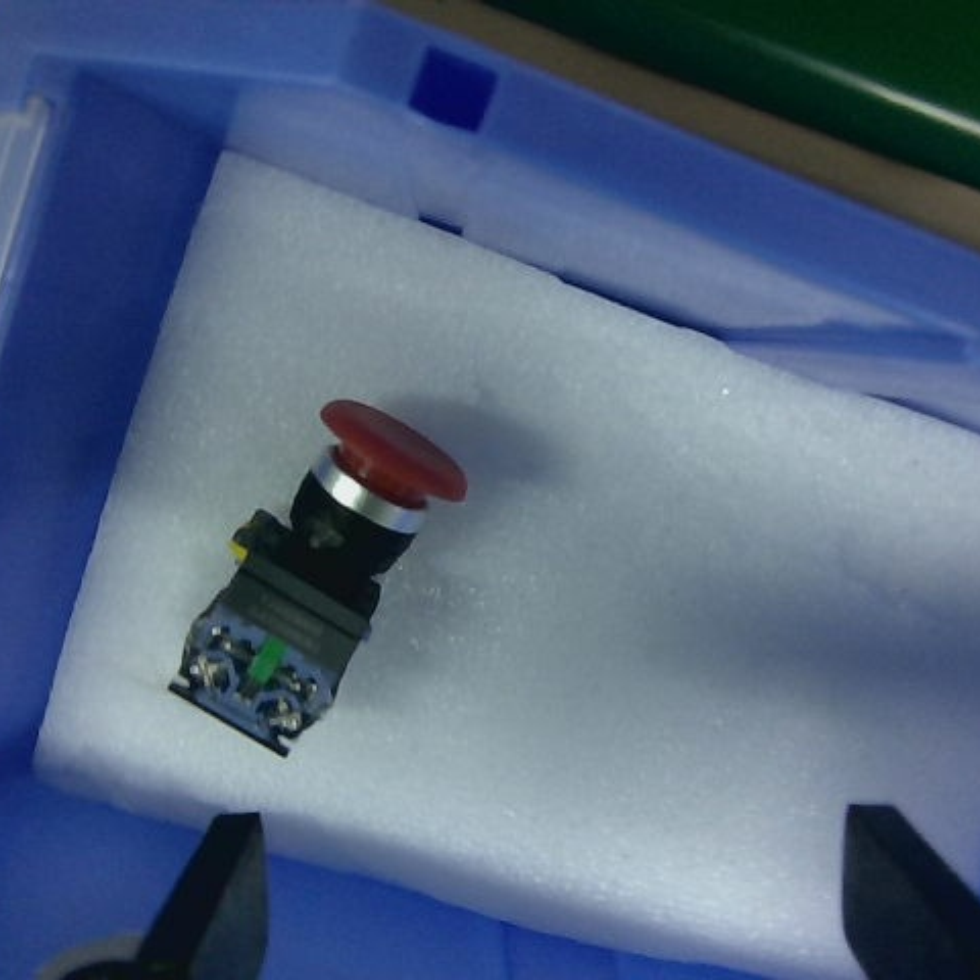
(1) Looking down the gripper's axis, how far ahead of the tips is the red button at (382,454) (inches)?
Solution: 2
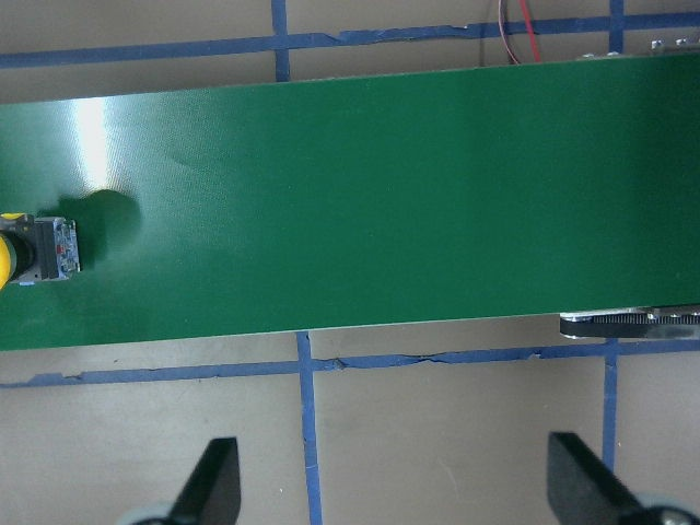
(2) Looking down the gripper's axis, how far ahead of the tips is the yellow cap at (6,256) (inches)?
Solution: 4
